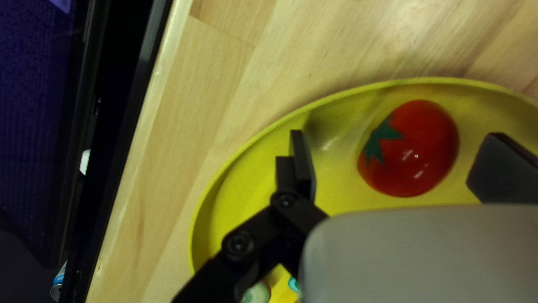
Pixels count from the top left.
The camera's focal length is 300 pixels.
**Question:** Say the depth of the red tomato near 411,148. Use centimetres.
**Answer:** 15 centimetres

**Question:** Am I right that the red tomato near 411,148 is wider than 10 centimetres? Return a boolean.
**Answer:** false

